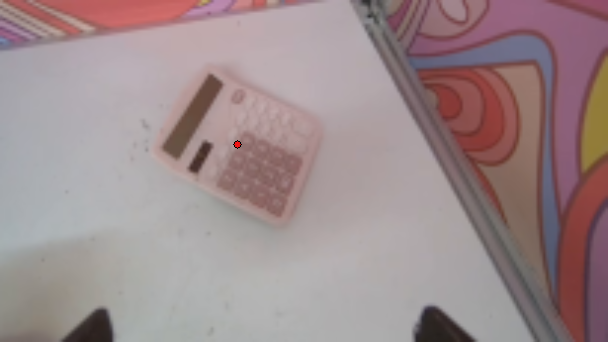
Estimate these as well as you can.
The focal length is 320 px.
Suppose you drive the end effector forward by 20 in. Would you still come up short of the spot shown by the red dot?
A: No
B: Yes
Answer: A
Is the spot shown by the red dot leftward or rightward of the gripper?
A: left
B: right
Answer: A
